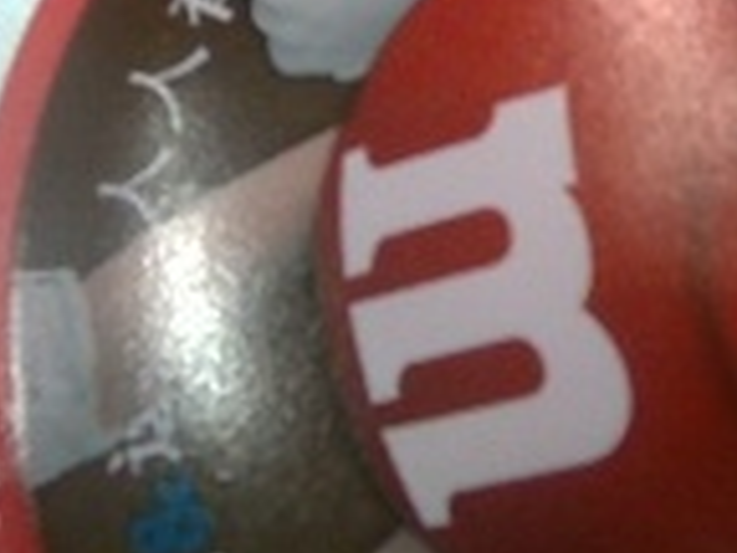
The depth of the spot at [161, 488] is 4 cm.
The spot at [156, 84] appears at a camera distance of 5 cm.
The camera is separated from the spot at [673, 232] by 4 cm.
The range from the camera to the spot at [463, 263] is 4 cm.
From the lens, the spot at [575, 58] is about 4 cm away.
